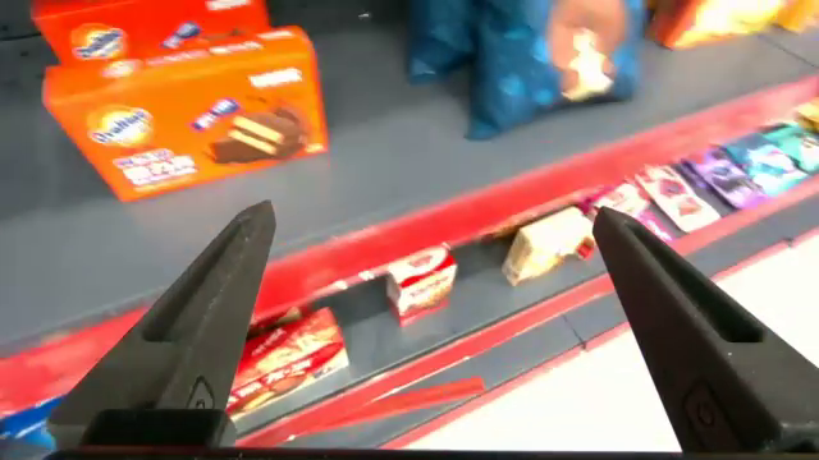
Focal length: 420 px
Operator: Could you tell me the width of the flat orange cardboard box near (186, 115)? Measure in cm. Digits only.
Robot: 11
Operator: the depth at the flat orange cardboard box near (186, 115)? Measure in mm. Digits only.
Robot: 315
